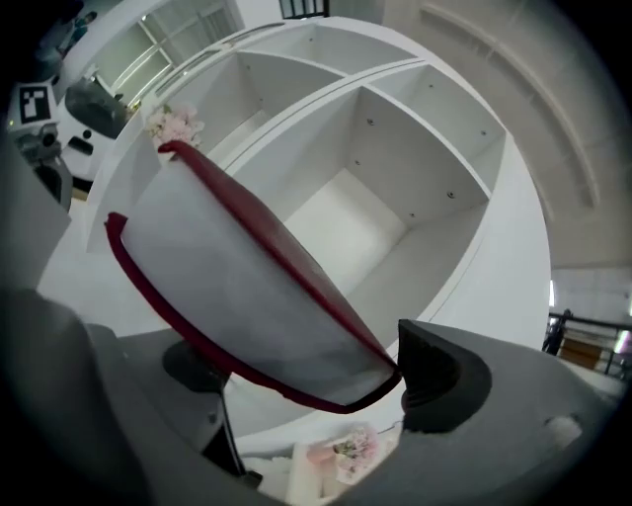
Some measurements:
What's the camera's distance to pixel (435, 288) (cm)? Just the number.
13.7
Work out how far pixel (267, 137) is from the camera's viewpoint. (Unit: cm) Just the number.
15.2
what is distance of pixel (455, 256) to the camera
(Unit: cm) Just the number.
14.1
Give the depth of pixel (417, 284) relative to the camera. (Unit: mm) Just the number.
173
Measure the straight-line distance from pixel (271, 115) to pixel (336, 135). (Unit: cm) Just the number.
35.7
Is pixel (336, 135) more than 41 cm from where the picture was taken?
No.
